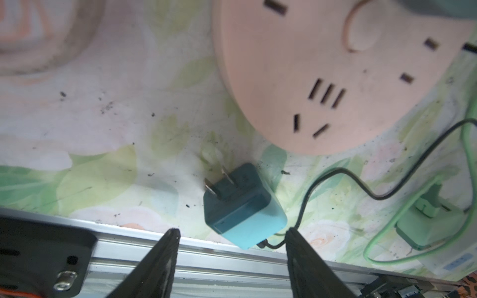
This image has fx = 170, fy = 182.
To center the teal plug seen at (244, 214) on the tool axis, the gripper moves 1cm right and 1cm up.
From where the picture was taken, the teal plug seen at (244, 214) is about 10cm away.
